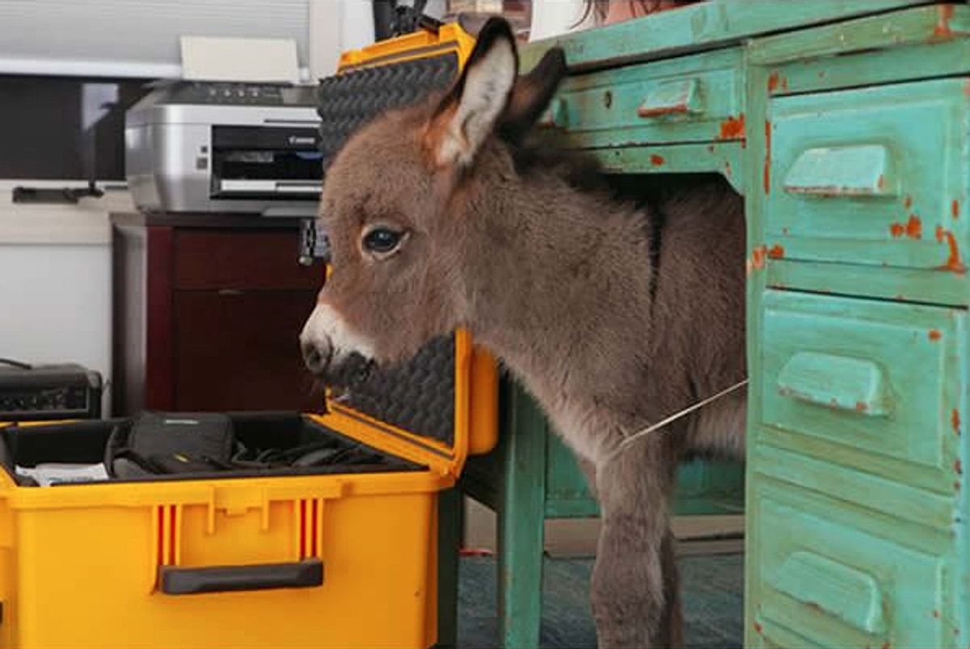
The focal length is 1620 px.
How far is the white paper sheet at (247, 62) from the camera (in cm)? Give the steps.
Edge pixels: (180, 58), (299, 61)
Physical span ≈ 28.6 cm
Span in the image = √((299 - 180)² + (61 - 58)²) = 119 px
Distance = focal length × physical span / span in the image = 1620 × 28.6 / 119 = 389.3 cm
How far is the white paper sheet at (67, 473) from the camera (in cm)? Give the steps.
Edge pixels: (18, 477), (106, 469)
Physical span ≈ 12.5 cm
Span in the image = √((106 - 18)² + (477 - 469)²) = 88 px
Distance = focal length × physical span / span in the image = 1620 × 12.5 / 88 = 230.1 cm
